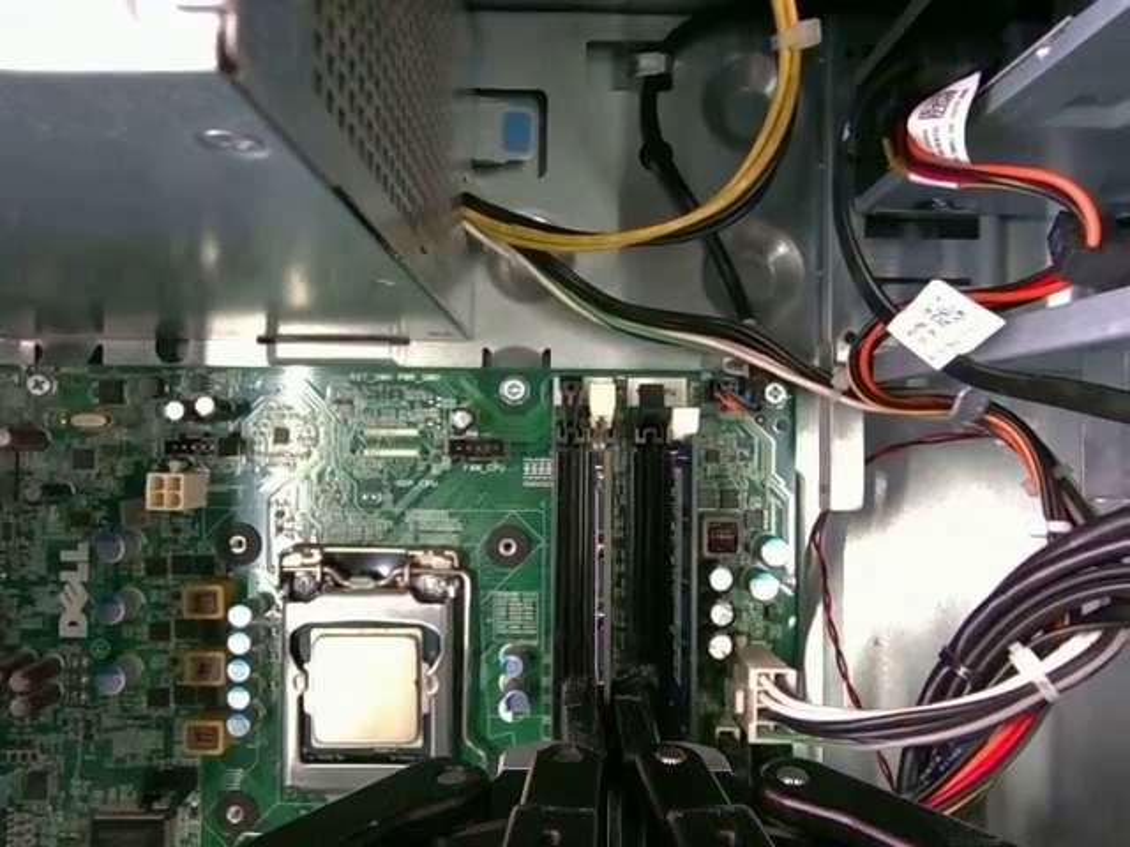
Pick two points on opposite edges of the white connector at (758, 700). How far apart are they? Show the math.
Real span ≈ 2.4 cm
Edge pixels: (752, 744), (767, 646)
Span in the image = √((767 − 752)² + (744 − 646)²) = 99 px
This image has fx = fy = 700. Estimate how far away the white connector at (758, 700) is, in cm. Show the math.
Depth = focal length × real span ÷ span in the image = 700 × 2.4 ÷ 99 = 17.0 cm
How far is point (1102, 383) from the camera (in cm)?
13.2
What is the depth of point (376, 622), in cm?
18.9
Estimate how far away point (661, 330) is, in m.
0.19
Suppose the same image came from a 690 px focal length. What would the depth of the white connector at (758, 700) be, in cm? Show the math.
Depth = focal length × real span ÷ span in the image = 690 × 2.4 ÷ 99 = 16.7 cm
